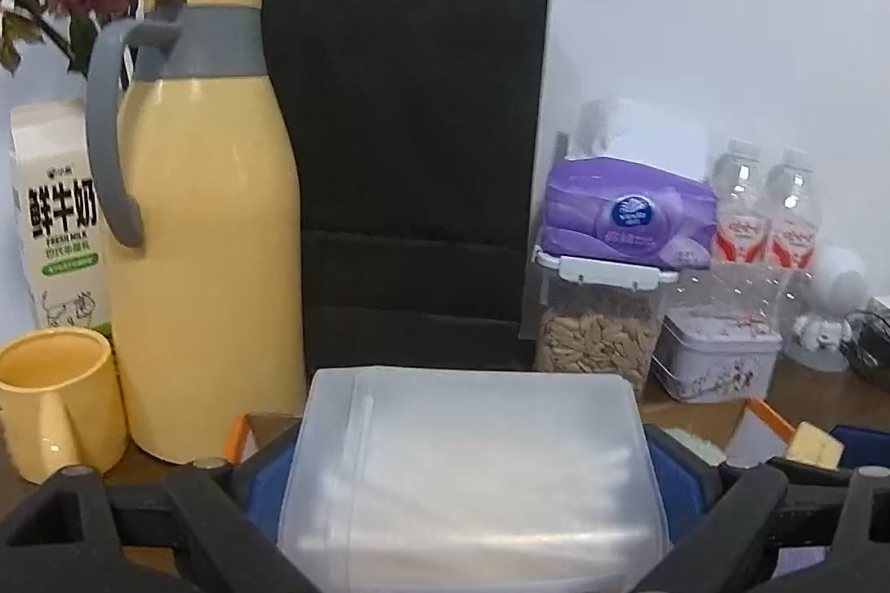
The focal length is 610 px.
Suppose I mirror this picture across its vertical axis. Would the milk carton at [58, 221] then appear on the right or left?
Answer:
Right.
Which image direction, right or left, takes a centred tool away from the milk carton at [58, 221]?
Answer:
Right.
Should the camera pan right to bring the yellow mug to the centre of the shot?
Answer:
No.
